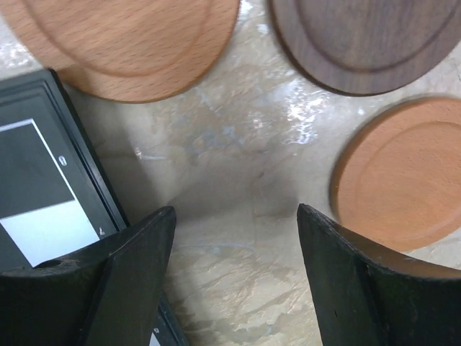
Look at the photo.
The gripper must shift which way to line up with the light tan round wooden coaster at pixel <125, 50>, left or right? -> Left.
how far till the fingertips are even with the light tan round wooden coaster at pixel <125, 50> -> Around 0.030 metres.
